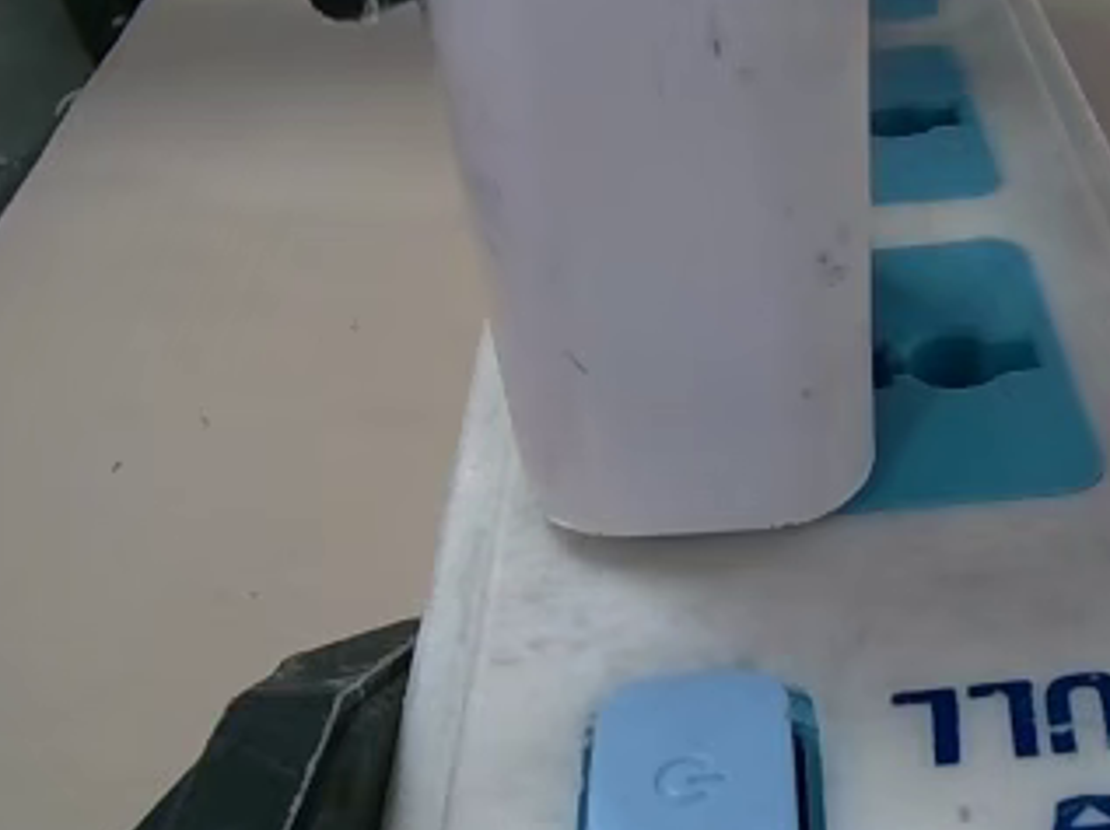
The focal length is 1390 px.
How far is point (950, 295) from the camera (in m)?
0.10
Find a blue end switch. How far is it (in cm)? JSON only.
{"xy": [684, 821], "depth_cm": 6.8}
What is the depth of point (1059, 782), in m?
0.07
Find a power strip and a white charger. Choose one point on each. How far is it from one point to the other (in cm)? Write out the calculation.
Power strip: at (1052, 751), depth ≈ 7.4 cm
White charger: at (649, 124), depth ≈ 7.2 cm
Difference in the image plane ≈ 3.9 cm
Depth difference = 7.4 - 7.2 = 0.2 cm
Distance = √(difference in the image plane² + depth difference²) = √(3.9² + 0.2²) = 3.9 cm
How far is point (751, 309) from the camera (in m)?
0.08
